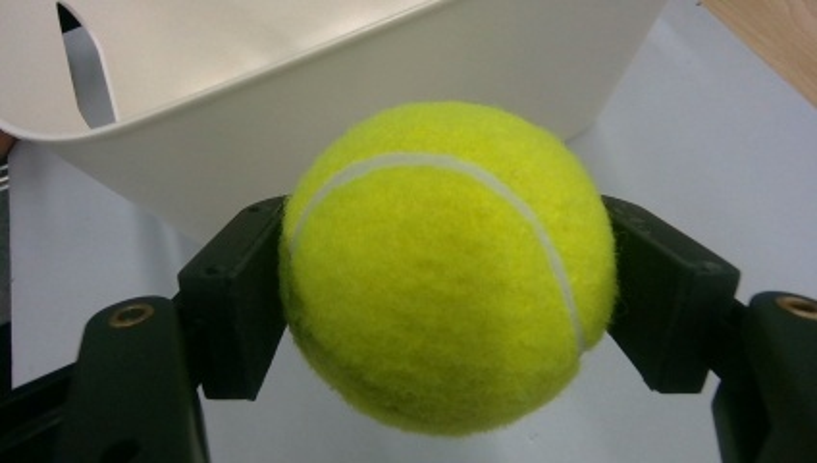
Width of the tennis ball please.
(A) 6 centimeters
(B) 11 centimeters
(C) 2 centimeters
(D) 4 centimeters
Answer:
A
i need the depth for the tennis ball
(A) 3 centimeters
(B) 1 centimeter
(C) 15 centimeters
(D) 7 centimeters
Answer:
D
